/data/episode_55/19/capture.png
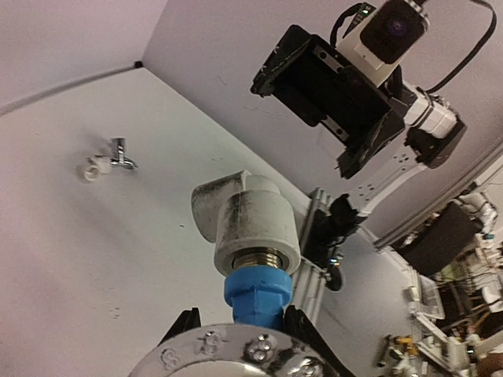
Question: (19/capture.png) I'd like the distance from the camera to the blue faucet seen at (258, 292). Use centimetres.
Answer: 9.2 centimetres.

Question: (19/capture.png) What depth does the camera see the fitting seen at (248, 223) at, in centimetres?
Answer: 10.9 centimetres.

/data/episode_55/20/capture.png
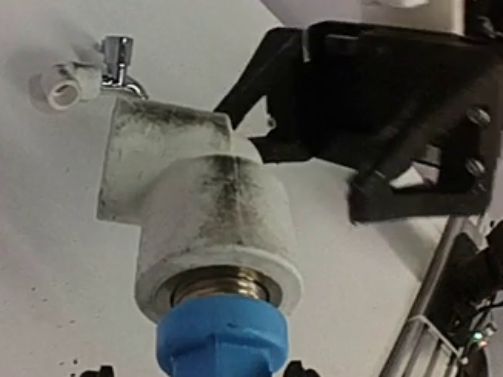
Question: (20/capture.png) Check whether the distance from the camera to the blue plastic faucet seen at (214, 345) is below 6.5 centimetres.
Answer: No.

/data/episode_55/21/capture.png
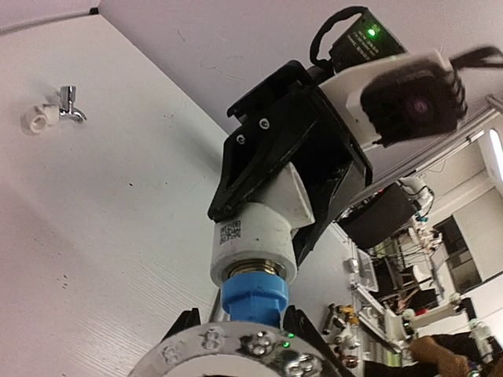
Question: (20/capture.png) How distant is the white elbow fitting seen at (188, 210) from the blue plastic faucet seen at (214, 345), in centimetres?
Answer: 3.1 centimetres.

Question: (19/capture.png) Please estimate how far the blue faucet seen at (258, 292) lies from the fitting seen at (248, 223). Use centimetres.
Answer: 2.9 centimetres.

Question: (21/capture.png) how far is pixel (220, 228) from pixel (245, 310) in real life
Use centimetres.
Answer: 4.1 centimetres.

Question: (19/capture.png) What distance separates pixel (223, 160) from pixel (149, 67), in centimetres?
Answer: 45.5 centimetres.

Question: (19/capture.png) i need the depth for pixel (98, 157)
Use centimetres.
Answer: 44.3 centimetres.

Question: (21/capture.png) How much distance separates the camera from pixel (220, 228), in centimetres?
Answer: 11.8 centimetres.

